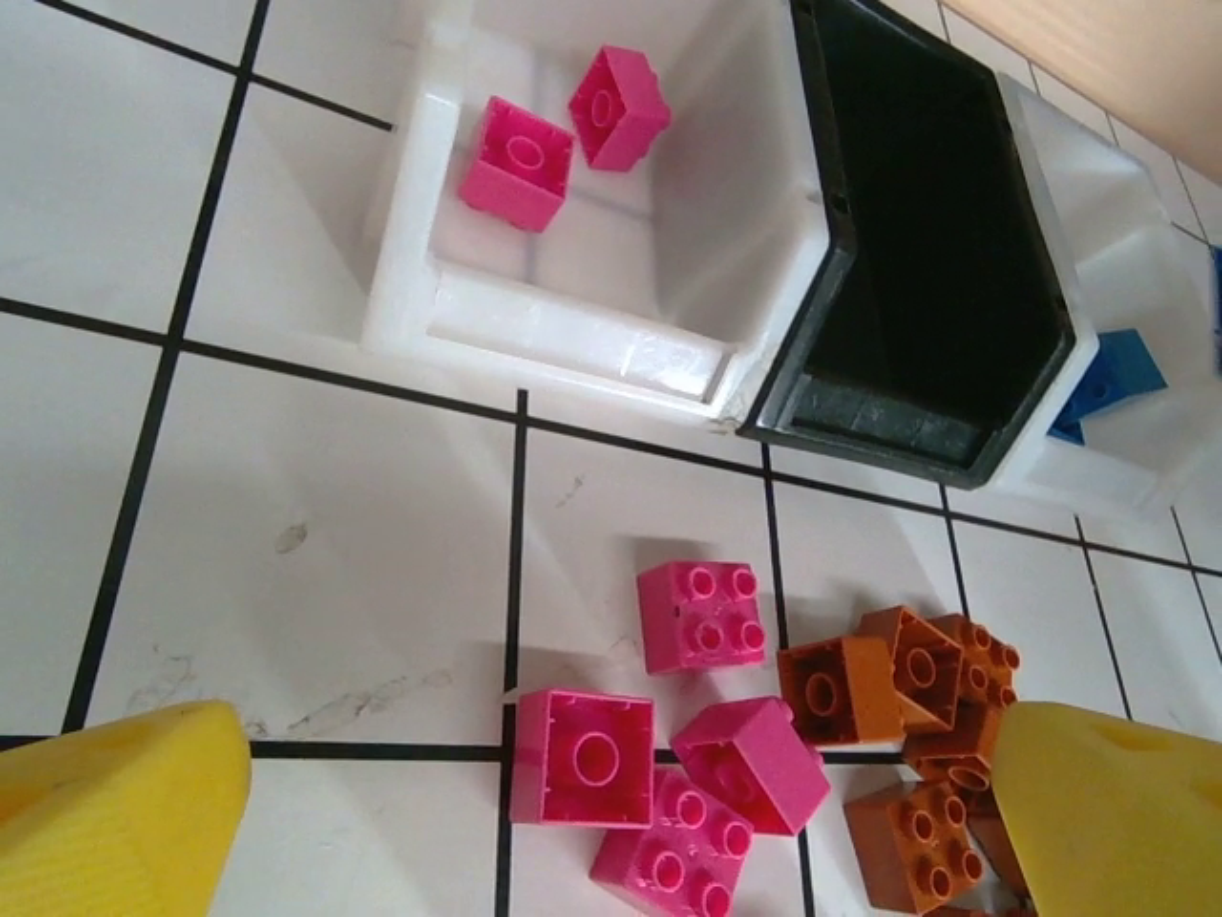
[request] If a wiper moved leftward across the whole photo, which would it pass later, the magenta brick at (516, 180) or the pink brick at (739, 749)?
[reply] The magenta brick.
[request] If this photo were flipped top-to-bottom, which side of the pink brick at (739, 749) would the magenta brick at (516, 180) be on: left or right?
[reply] Left.
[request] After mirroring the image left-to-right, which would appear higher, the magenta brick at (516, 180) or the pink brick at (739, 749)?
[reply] The magenta brick.
